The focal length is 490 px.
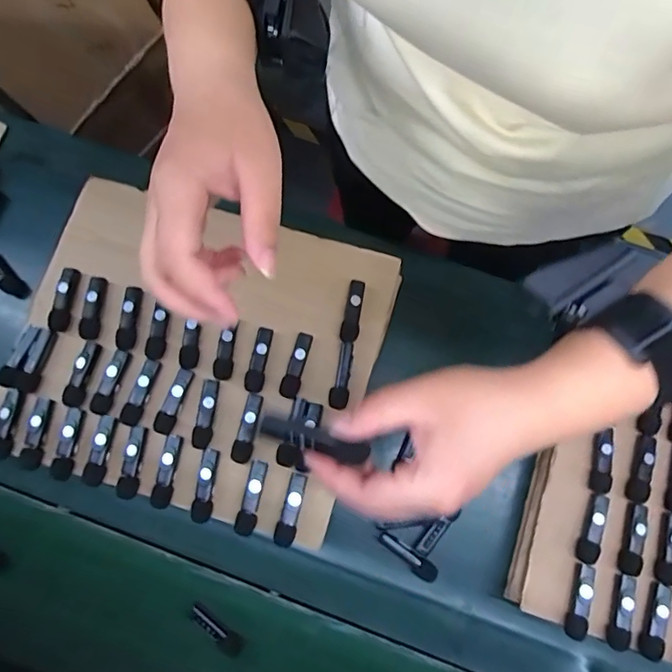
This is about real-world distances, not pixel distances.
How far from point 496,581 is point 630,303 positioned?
34.6 centimetres

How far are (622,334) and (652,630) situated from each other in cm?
34.8

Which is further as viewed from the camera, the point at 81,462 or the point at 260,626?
the point at 260,626

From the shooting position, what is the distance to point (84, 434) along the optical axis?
1.527 ft

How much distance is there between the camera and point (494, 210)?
401 mm

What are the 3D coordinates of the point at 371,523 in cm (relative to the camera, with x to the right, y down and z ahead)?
(3.7, 19.7, 51.1)

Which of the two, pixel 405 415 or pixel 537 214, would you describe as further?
pixel 537 214

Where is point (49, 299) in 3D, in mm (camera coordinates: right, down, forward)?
(-289, -37, 490)

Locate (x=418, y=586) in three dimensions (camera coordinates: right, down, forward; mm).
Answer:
(85, 259, 504)

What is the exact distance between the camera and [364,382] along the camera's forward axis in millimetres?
480

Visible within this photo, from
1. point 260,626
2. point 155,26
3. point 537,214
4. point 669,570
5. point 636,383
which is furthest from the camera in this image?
point 155,26

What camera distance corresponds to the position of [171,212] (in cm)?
23.9

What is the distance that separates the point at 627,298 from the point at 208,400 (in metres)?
0.353

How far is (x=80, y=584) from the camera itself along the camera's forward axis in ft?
1.673

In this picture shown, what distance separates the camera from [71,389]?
18.48 inches

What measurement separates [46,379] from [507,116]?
46.3 cm

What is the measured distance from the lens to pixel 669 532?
0.466 m

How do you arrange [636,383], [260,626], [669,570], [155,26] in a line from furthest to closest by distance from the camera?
[155,26] → [260,626] → [669,570] → [636,383]

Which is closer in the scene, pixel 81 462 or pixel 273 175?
pixel 273 175

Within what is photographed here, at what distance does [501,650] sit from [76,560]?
45.0 cm

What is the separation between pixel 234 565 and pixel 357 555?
0.421 feet

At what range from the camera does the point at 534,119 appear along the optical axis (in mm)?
289

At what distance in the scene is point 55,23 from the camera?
808 millimetres
